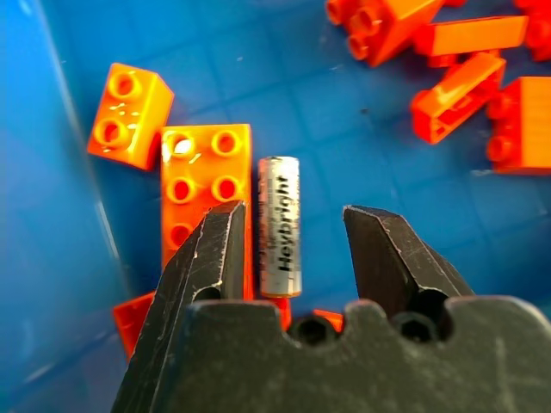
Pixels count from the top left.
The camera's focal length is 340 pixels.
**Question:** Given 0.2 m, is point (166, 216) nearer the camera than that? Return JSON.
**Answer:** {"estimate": true}

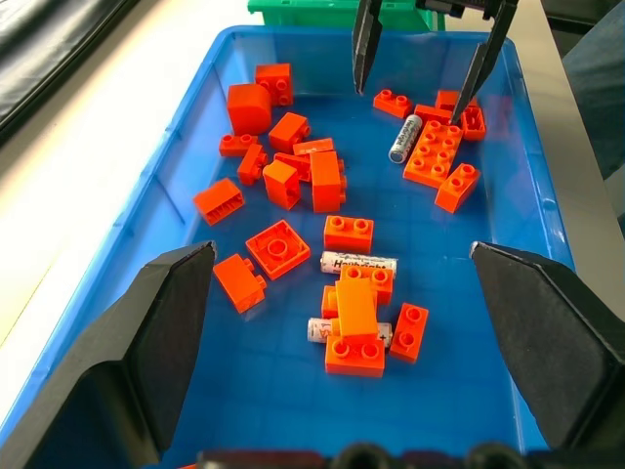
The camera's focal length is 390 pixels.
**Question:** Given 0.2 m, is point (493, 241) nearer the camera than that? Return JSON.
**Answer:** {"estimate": false}

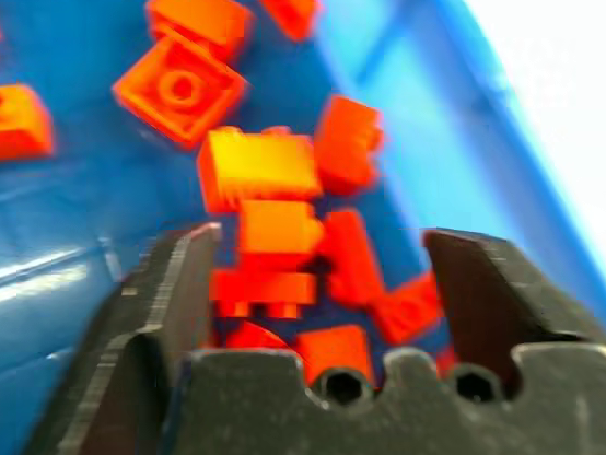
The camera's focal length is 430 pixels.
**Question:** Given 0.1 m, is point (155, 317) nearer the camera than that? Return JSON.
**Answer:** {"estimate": true}

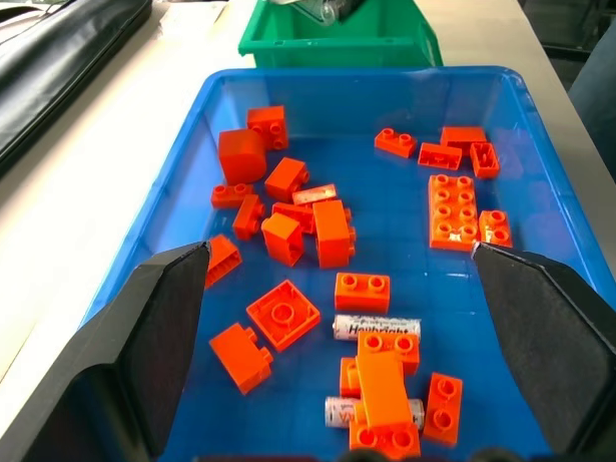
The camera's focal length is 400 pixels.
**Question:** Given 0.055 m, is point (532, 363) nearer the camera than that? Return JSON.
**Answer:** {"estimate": false}

